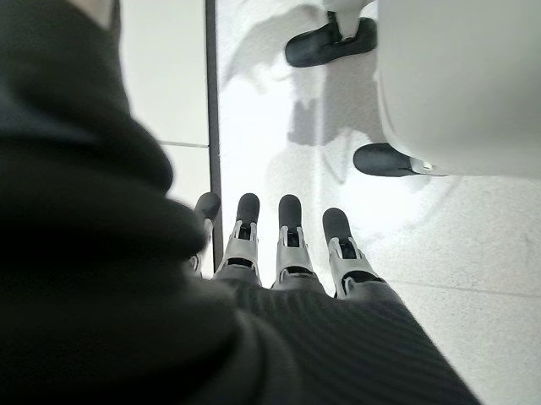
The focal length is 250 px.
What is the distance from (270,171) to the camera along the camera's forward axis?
0.600m

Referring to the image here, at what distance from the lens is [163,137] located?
0.424 metres

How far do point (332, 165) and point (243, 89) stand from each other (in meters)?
0.271

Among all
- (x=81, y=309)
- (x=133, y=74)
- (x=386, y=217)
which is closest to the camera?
(x=81, y=309)

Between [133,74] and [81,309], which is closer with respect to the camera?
[81,309]

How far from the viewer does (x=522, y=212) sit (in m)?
0.429

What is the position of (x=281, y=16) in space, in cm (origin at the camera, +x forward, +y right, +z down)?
(53.8, 7.0, -40.2)

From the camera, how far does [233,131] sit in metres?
0.612

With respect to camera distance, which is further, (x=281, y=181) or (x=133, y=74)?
(x=281, y=181)

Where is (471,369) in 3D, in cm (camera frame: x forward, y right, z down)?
(49.5, 44.7, 33.4)

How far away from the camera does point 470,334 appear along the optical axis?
49.4cm

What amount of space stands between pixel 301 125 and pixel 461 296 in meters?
0.472

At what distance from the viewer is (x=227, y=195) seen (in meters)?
0.629

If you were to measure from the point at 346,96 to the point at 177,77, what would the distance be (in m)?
0.335

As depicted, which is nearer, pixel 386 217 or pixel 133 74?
pixel 133 74

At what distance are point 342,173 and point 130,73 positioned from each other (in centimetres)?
42.7

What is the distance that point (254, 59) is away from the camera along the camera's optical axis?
22.47 inches

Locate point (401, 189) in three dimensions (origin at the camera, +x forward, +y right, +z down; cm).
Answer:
(49.8, 30.0, -3.0)

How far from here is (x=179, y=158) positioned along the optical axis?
458mm

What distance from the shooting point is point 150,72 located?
0.404 meters

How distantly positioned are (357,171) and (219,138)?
0.328 meters

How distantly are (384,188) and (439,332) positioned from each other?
0.319 m

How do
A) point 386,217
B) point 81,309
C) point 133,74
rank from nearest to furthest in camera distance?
point 81,309
point 133,74
point 386,217
